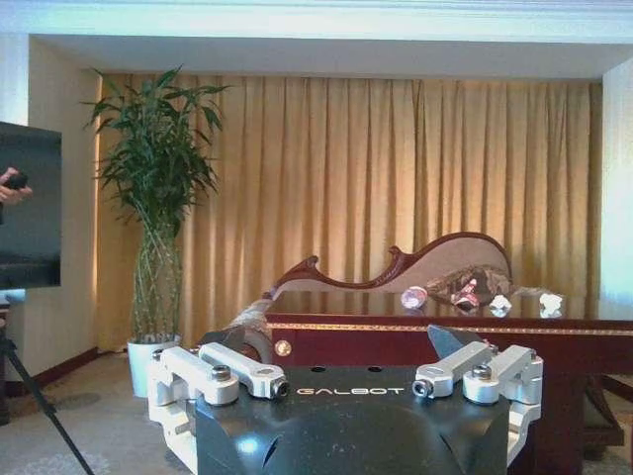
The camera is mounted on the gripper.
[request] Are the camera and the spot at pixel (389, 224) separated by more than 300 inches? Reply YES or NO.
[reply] NO
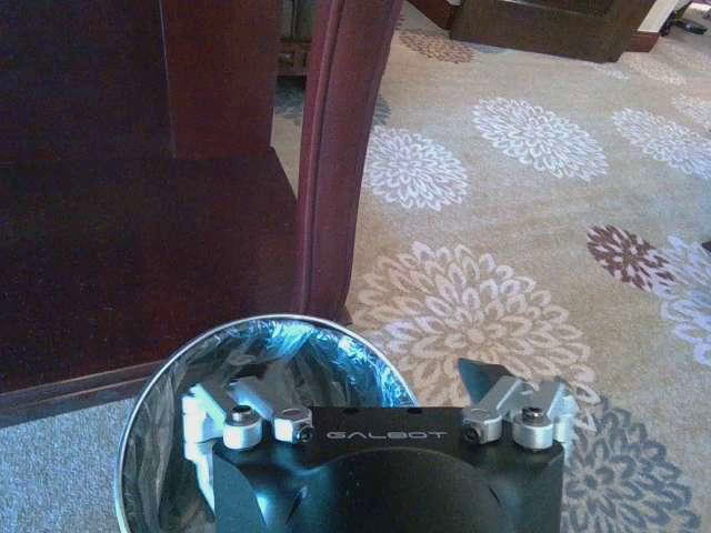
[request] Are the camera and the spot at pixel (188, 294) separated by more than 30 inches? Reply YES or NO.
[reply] NO
